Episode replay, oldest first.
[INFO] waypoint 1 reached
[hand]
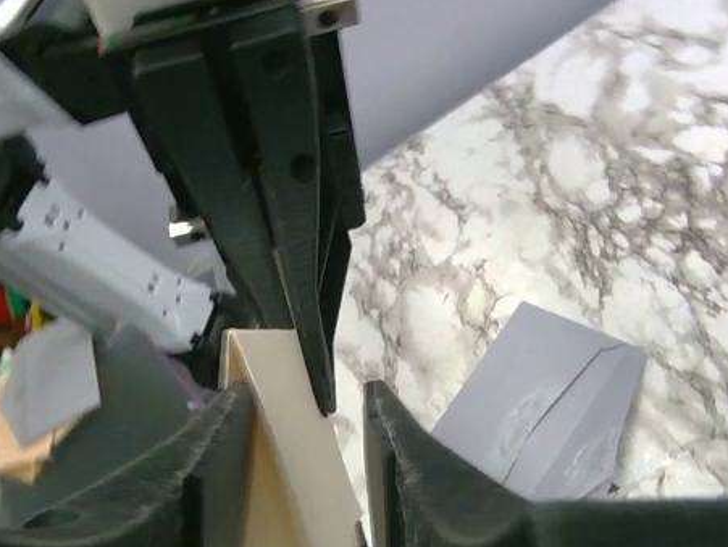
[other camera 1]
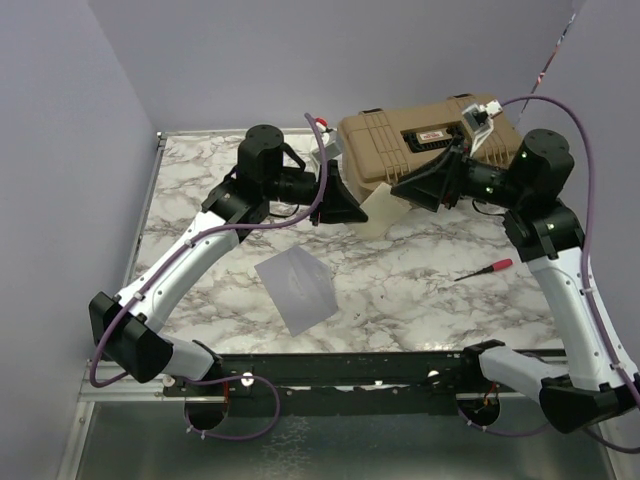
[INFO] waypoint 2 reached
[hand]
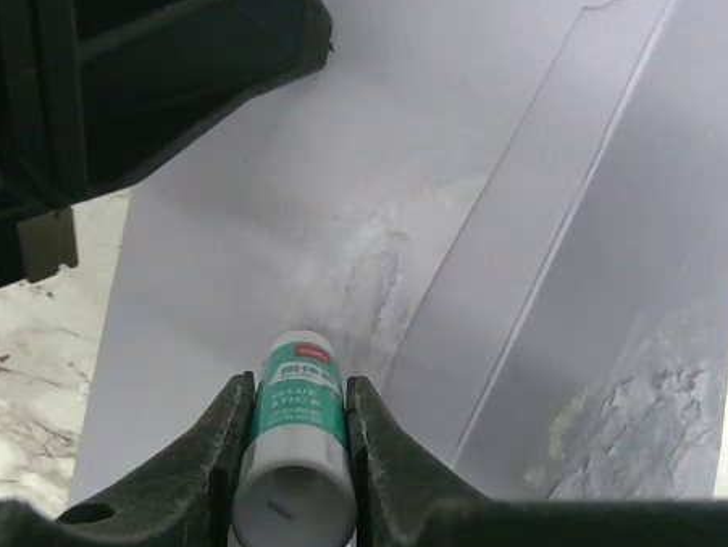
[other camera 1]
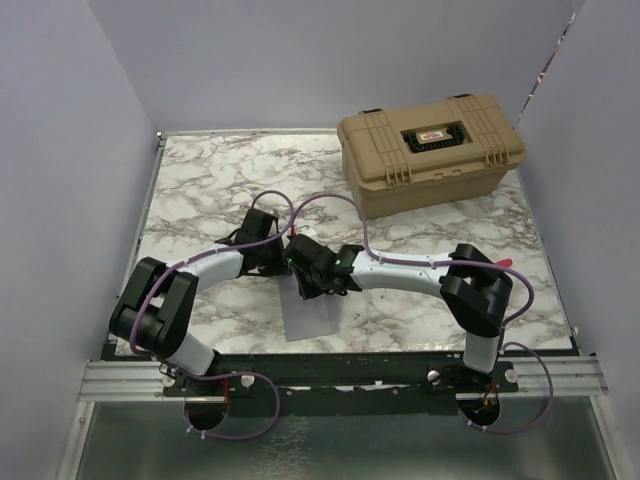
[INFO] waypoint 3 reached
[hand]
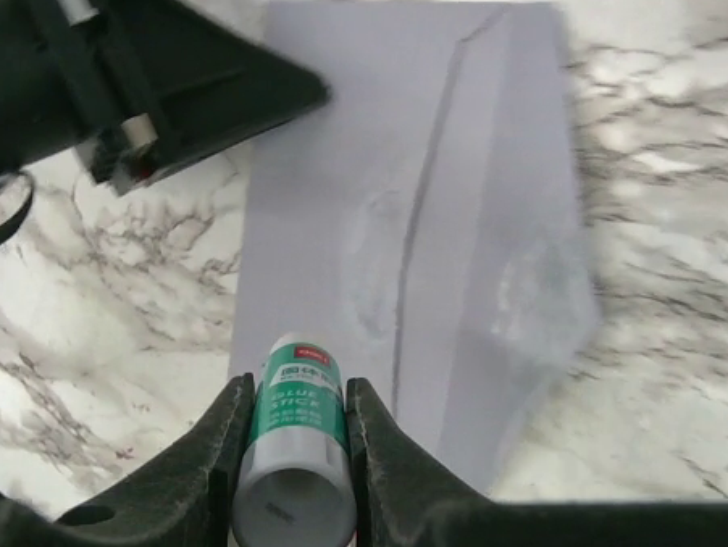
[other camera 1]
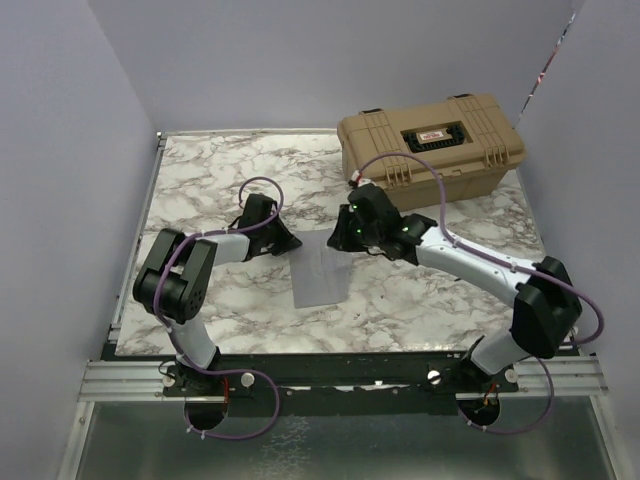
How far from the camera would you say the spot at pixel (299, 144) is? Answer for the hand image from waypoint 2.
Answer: 16.4 cm
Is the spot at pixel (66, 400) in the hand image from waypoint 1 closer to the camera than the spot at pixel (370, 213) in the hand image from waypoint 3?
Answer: nope
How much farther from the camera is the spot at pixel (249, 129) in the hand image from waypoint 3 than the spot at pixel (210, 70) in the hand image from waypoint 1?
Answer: 6.2 cm
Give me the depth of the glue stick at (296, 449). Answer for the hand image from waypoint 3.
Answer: 9.9 cm
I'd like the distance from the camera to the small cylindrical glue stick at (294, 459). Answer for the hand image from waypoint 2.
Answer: 9.7 cm
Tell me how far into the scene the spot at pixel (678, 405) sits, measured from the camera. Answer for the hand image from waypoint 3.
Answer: 24.1 cm
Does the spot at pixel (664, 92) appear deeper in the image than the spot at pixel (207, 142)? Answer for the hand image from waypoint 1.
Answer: yep
